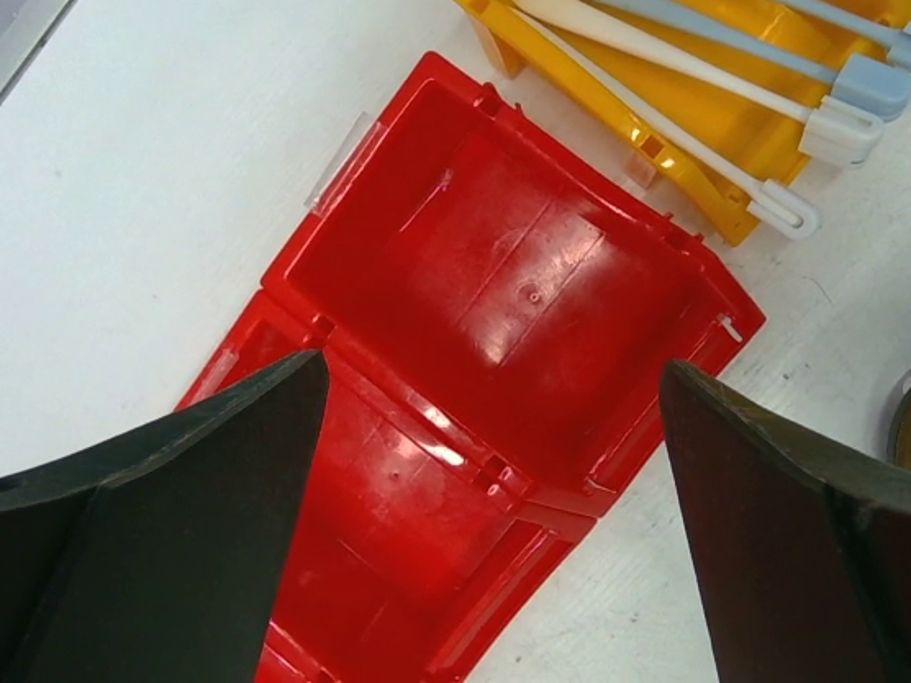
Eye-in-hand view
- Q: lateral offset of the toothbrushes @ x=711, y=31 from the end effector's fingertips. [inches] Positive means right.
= 3.6
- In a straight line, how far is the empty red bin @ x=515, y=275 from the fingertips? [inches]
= 7.2
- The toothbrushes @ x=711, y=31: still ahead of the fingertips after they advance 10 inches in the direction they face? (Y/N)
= N.
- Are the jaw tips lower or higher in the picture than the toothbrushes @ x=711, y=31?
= Lower.
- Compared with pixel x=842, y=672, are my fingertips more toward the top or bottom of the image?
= Top.
